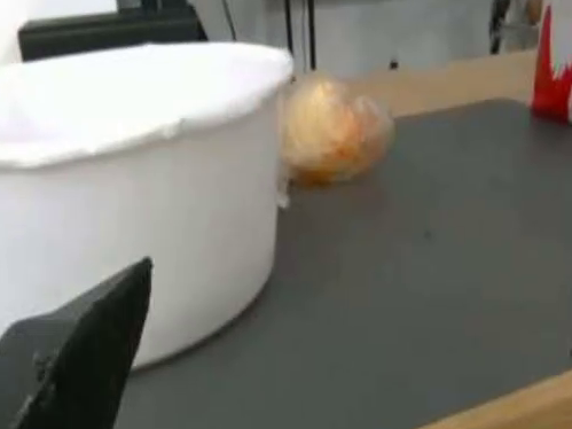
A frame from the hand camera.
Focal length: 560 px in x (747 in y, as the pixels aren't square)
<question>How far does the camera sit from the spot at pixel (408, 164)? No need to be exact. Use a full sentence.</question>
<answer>The distance between the lens and the spot at pixel (408, 164) is 20 inches.</answer>
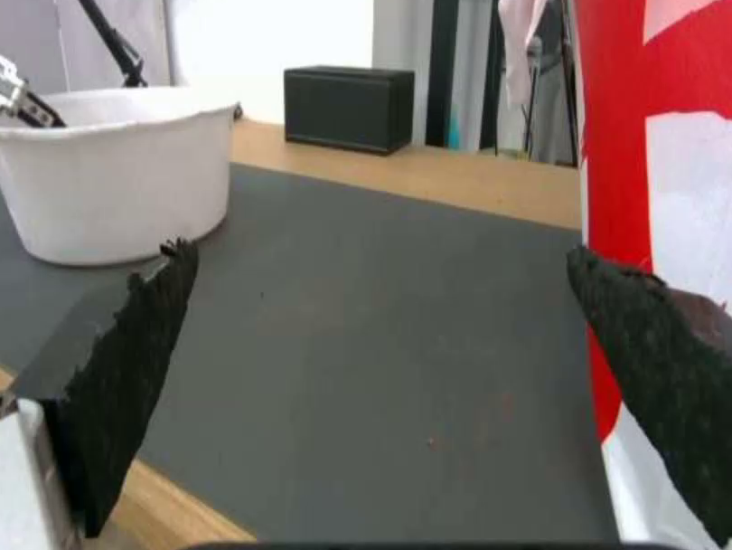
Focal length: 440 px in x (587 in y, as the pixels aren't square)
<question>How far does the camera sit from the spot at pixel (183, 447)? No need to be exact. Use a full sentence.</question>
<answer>The distance between the lens and the spot at pixel (183, 447) is 9 inches.</answer>
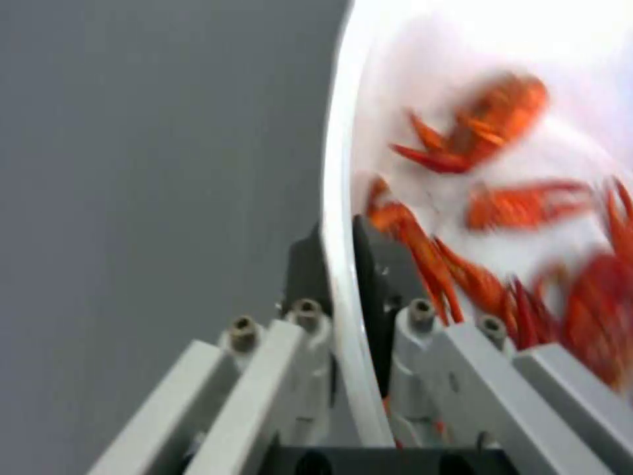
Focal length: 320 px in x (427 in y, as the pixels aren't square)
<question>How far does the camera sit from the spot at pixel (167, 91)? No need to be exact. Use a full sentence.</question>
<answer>The distance between the lens and the spot at pixel (167, 91) is 8 inches.</answer>
